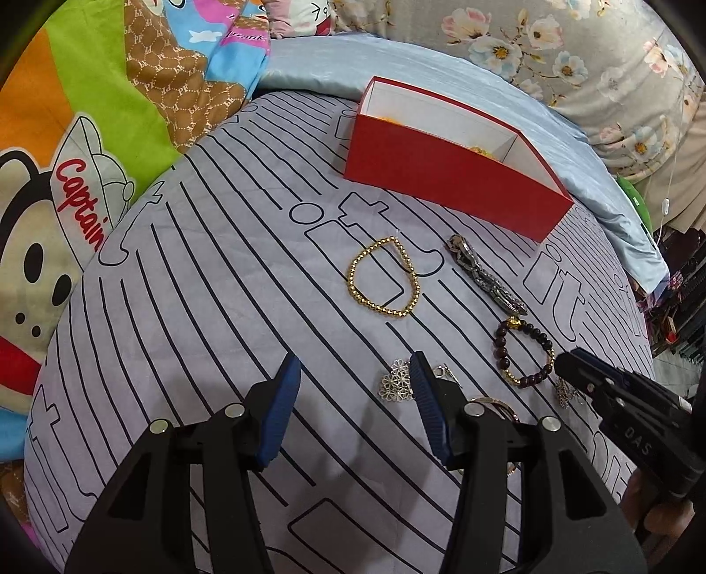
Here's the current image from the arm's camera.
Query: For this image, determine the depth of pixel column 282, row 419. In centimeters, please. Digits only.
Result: 8.5
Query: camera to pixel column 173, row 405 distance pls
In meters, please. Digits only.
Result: 0.112
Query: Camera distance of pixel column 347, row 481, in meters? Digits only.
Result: 0.111
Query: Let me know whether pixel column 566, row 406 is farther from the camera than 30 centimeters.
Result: Nope
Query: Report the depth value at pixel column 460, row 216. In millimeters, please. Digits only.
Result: 237
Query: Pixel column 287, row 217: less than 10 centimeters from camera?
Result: Nope
